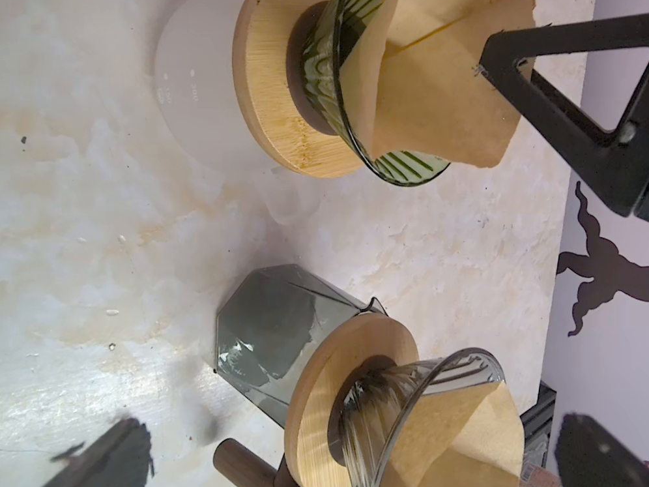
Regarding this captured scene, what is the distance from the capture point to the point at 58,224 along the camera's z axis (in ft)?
0.777

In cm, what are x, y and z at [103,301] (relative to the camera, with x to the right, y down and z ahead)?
(-12.4, 2.9, 26.1)

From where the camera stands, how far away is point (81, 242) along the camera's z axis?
246 millimetres

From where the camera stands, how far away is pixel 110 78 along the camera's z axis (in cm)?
23.6

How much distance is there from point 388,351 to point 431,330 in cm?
24.1

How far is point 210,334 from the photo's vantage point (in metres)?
0.310

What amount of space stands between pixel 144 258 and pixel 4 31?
0.126 metres

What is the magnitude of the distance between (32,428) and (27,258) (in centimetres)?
8.7

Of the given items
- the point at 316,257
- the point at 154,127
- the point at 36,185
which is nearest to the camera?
the point at 36,185

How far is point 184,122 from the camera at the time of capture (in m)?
0.266

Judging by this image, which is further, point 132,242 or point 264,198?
point 264,198

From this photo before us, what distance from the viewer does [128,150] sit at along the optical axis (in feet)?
0.822

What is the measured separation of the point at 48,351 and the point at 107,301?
0.114ft

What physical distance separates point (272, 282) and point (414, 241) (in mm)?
189

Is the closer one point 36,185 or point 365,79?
point 365,79

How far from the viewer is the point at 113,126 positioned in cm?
24.2

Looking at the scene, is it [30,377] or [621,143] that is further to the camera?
[30,377]

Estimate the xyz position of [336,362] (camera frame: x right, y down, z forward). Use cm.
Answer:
(0.8, 5.8, 24.0)

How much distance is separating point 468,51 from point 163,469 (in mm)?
302

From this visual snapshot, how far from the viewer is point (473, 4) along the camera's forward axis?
0.183 meters

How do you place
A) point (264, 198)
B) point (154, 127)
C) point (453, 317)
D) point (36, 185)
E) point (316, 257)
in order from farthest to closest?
1. point (453, 317)
2. point (316, 257)
3. point (264, 198)
4. point (154, 127)
5. point (36, 185)

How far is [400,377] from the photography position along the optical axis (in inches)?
8.60

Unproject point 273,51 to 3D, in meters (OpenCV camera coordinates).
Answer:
(-0.022, -0.079, 0.186)
